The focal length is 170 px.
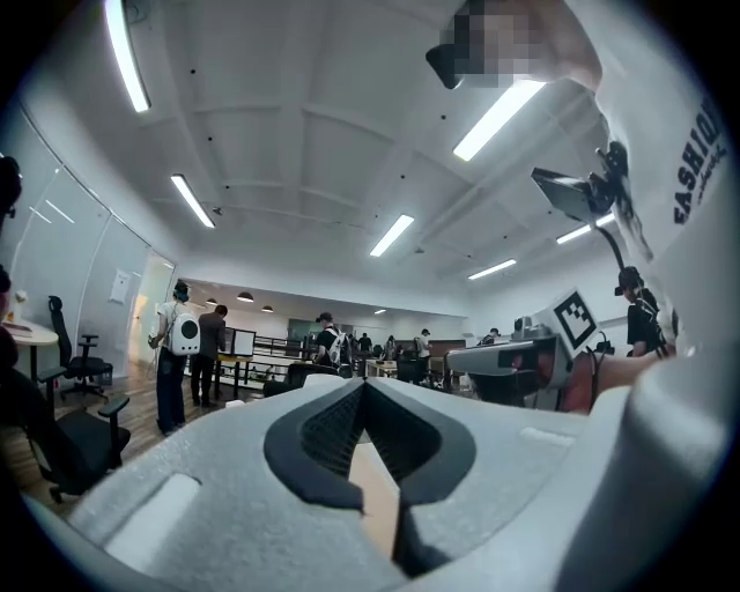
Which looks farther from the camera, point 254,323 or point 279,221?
point 254,323

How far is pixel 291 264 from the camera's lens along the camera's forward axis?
377.7cm

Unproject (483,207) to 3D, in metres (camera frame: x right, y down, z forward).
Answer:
(2.106, -1.554, 2.606)

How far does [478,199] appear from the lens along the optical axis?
7.654ft

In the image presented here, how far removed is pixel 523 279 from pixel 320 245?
5.444m

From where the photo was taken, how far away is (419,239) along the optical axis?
12.533 ft

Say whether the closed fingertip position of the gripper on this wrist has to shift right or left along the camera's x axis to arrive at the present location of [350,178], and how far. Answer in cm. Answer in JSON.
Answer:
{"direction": "left", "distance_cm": 26.9}

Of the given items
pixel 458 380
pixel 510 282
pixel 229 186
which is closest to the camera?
pixel 229 186

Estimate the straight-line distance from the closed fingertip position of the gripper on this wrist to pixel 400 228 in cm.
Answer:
254.3

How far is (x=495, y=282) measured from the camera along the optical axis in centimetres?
465.8

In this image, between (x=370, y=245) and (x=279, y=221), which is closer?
(x=279, y=221)

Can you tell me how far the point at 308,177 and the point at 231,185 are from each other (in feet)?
5.127

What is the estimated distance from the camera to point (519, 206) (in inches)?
91.40

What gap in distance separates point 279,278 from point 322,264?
1026mm

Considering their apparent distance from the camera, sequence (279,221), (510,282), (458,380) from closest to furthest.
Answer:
(279,221) → (510,282) → (458,380)

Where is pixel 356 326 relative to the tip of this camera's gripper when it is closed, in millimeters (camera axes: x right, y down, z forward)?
(-302, 937, 5109)

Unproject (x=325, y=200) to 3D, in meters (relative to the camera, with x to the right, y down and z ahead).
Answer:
(-0.796, -1.825, 3.129)

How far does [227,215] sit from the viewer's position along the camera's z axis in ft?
10.203

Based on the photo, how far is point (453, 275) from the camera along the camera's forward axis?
5.093 m

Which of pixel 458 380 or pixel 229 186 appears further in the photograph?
pixel 458 380

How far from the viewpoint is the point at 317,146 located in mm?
2079

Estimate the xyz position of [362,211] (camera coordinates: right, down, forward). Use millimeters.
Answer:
(-78, -1669, 3314)

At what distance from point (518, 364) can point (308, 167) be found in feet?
10.940

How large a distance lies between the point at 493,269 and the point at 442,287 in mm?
1865

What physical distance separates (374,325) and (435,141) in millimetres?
4709

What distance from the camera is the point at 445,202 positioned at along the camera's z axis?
2.814 metres

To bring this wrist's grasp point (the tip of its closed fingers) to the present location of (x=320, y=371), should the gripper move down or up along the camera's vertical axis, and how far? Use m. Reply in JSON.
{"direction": "down", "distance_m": 0.383}
